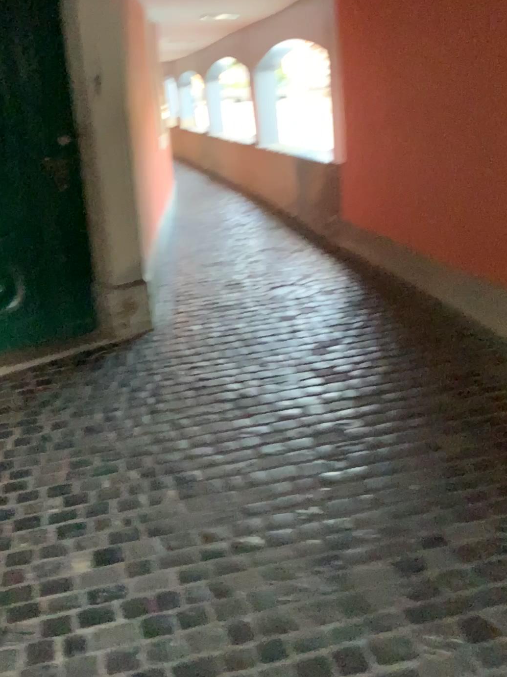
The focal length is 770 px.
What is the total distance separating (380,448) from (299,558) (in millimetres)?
715

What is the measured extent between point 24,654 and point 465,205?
10.0 feet

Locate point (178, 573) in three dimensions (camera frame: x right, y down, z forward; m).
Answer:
(-0.21, 0.66, 2.25)

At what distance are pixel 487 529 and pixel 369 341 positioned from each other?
1.69 metres

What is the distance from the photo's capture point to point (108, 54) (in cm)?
404

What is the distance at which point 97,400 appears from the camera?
352cm

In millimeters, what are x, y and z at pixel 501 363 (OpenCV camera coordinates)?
(1131, 115, 3511)

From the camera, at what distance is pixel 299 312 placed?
4.45 meters

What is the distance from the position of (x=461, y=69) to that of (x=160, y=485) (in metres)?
2.59

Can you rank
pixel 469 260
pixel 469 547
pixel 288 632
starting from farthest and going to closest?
1. pixel 469 260
2. pixel 469 547
3. pixel 288 632

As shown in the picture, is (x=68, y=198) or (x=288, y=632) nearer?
(x=288, y=632)

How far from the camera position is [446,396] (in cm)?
323

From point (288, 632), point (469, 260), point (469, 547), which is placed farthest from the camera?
point (469, 260)

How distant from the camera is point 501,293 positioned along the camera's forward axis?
3832mm

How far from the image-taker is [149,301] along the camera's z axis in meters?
4.83

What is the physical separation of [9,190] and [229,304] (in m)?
1.43

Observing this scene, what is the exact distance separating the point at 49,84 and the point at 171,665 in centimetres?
310

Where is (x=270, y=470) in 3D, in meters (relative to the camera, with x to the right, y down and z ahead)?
(0.06, 0.46, 2.77)

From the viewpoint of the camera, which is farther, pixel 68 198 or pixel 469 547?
pixel 68 198

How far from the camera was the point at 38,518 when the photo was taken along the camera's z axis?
2.59 meters

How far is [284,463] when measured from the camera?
2807 millimetres

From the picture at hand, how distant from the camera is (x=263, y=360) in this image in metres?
3.77
